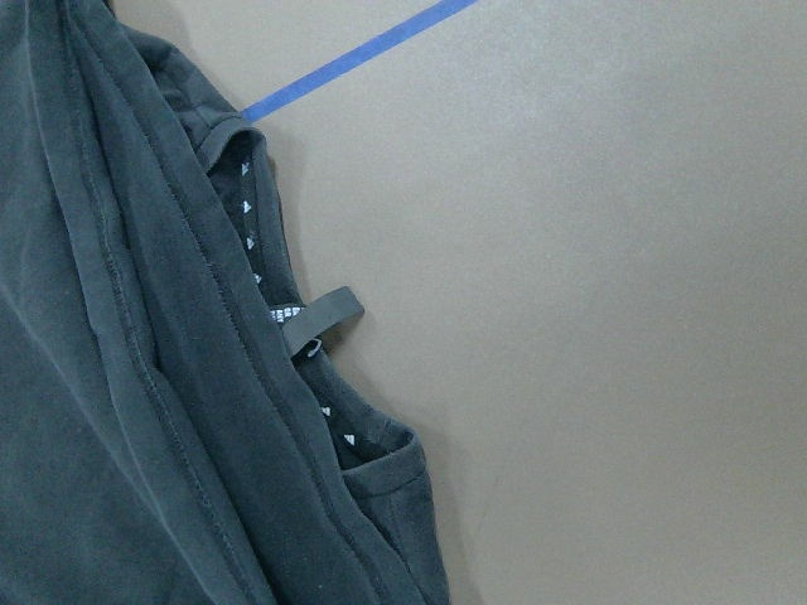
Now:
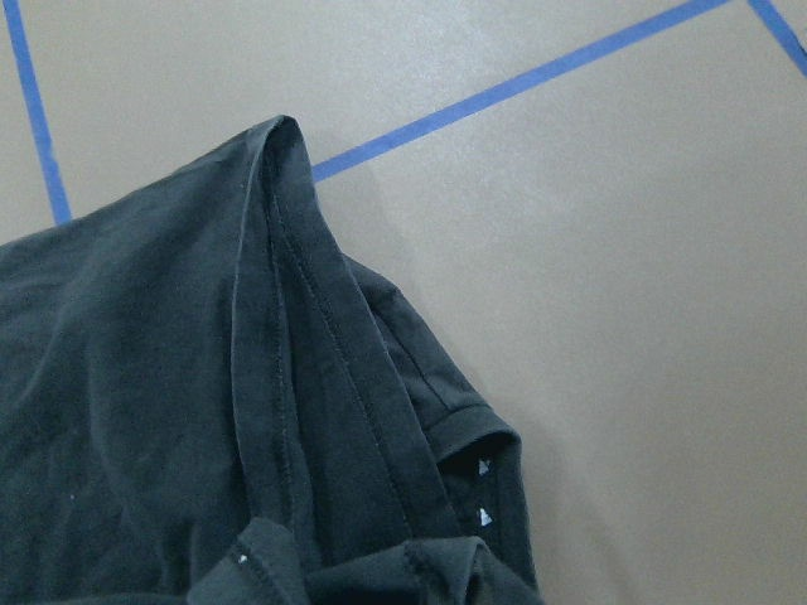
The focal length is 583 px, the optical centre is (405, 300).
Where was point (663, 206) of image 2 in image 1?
[641, 107]
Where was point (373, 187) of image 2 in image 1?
[347, 101]
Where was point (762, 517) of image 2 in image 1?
[714, 423]
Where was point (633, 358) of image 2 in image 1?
[597, 268]
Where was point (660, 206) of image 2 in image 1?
[637, 108]
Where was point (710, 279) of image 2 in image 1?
[684, 185]
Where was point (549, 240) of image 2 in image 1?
[519, 149]
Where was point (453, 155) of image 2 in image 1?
[426, 63]
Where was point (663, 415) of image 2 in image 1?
[623, 324]
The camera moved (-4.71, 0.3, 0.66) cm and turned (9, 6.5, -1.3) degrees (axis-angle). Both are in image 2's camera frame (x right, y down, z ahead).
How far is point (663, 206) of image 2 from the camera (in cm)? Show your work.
In image 1: (641, 107)
Lens distortion: small
Without the rotation = (641, 107) rotated by (-9, -6.5, 1.3) degrees = (563, 214)
Disparity in x = 563 - 663 = -100 px
Pixels from centre = 563 - 405 = 158 px
Depth = (focal length · move right - pixels from centre · move ahead) / disparity = (583 · (-4.71) - 158 · 0.66) / (-100) = (-2745.93 - 104.28) / (-100) = -2850.21 / (-100) = 28.5 cm
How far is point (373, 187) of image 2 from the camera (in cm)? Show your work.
In image 1: (347, 101)
Lens distortion: small
Without the rotation = (347, 101) rotated by (-9, -6.5, 1.3) degrees = (286, 194)
Disparity in x = 286 - 373 = -87 px
Pixels from centre = 286 - 405 = -119 px
Depth = (focal length · move right - pixels from centre · move ahead) / disparity = (583 · (-4.71) - (-119) · 0.66) / (-87) = (-2745.93 - (-78.54)) / (-87) = -2667.39 / (-87) = 30.7 cm
